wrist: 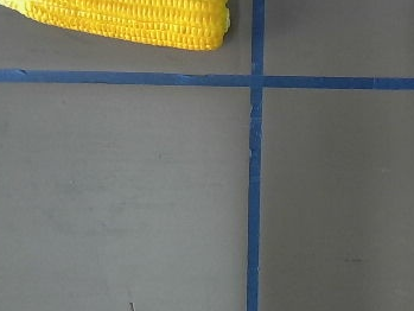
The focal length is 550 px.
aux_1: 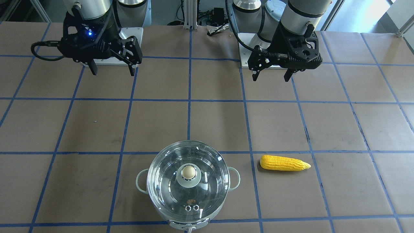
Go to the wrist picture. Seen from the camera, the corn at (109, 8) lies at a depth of 16.1 inches.
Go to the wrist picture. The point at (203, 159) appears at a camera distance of 18.2 inches.
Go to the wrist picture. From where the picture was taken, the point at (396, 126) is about 17.6 inches away.
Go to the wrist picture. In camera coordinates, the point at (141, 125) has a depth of 18.2 inches.
